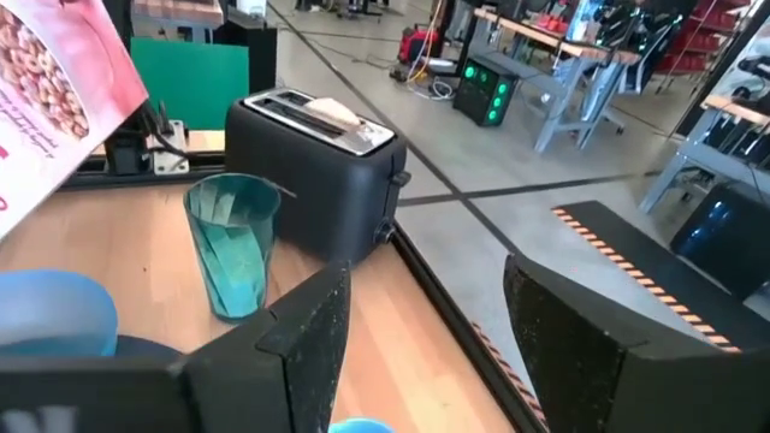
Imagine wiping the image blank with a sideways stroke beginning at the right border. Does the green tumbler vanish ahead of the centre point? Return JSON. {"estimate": "no"}
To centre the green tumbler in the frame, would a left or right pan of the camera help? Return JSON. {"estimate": "left"}
